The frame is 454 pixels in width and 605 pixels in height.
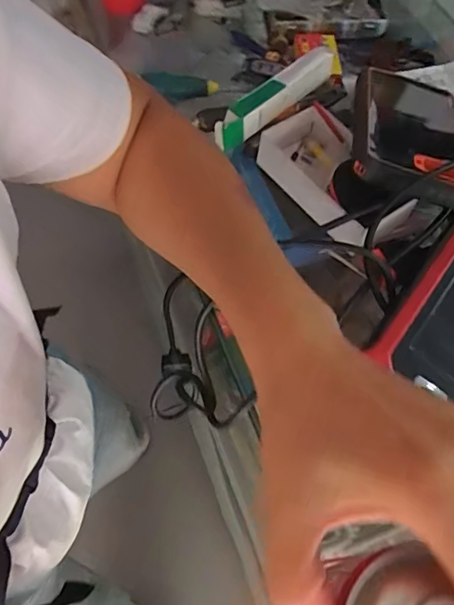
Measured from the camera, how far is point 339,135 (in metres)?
0.56

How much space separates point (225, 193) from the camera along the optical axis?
0.27m

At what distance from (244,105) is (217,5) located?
225 millimetres

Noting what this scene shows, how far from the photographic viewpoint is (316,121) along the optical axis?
563 mm

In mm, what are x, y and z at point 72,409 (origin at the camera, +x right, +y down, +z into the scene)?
(-139, 96, 430)

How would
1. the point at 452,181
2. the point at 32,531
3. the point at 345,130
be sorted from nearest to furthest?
the point at 32,531 → the point at 452,181 → the point at 345,130

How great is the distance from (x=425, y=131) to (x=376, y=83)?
96 mm

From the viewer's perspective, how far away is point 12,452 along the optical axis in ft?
0.83

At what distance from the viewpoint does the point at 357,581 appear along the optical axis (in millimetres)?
166

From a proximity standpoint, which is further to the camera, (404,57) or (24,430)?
(404,57)

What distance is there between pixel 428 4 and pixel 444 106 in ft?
0.83

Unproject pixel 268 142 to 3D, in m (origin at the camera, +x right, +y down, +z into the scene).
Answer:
(0.044, -0.172, 0.528)

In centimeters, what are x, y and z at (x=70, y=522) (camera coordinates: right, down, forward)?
(-13.8, 19.3, 41.9)

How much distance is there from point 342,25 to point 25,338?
0.62 metres

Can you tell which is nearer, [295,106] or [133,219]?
[133,219]

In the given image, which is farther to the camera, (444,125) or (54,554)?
(444,125)

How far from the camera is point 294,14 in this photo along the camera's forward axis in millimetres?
644

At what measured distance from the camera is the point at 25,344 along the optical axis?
254 mm

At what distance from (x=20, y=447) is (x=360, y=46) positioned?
0.67 metres

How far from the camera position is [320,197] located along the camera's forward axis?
50.9 cm

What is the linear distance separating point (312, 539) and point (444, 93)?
62.4cm

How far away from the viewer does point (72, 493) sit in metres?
0.42

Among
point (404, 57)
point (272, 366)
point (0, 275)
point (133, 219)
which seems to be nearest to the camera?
point (272, 366)
